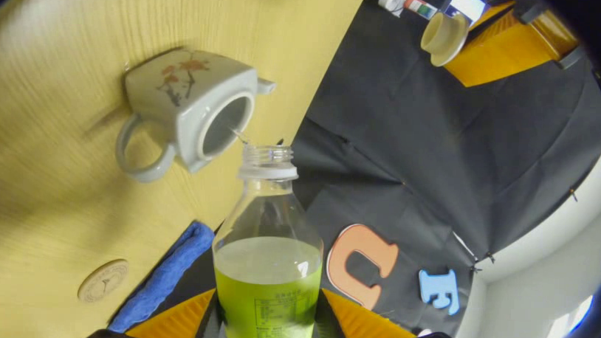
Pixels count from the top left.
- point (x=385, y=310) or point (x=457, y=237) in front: point (x=385, y=310)
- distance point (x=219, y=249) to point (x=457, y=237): 1.533 metres
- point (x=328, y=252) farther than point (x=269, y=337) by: 0.656 metres
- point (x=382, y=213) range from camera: 0.953 metres
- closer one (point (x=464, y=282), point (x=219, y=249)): point (x=219, y=249)
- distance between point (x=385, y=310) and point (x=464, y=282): 0.768 metres
